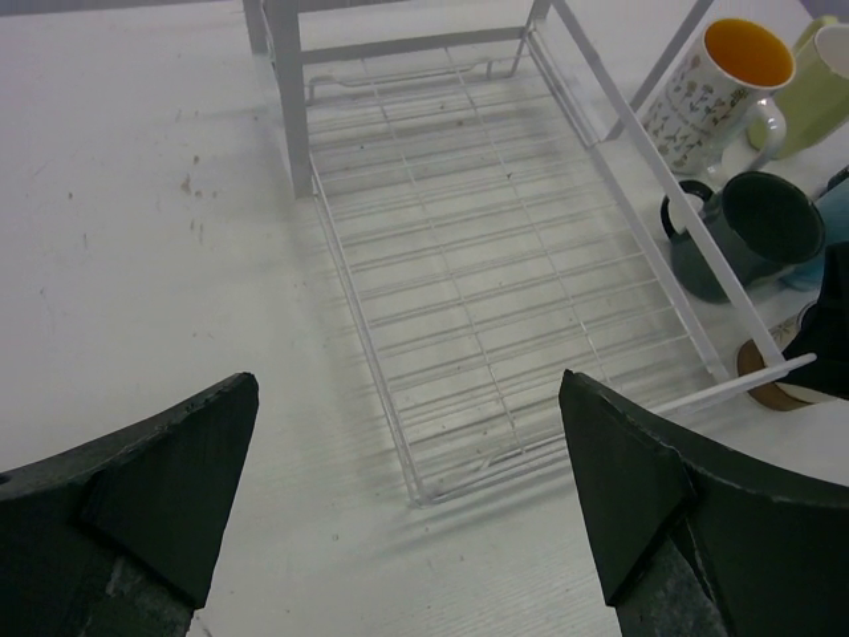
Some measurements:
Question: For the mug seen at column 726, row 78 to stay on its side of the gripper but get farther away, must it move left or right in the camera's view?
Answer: Right.

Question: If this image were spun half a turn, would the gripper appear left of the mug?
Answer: No.

